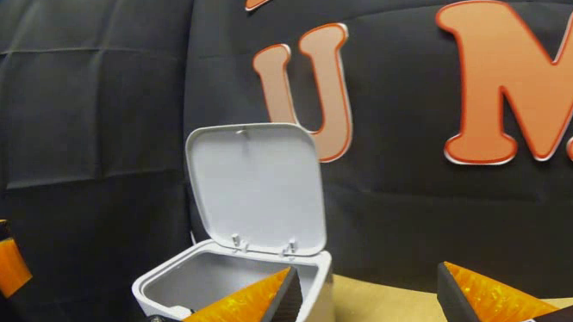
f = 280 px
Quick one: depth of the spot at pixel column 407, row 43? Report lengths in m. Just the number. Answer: 0.423
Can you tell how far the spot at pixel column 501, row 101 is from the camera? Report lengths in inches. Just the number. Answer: 13.0
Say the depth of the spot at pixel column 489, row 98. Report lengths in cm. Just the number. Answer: 34.3
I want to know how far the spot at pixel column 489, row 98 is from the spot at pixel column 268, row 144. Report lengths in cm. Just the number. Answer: 35.6
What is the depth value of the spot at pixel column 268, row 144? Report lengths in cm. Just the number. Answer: 33.3
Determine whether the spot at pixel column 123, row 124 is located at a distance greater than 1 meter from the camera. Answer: nope
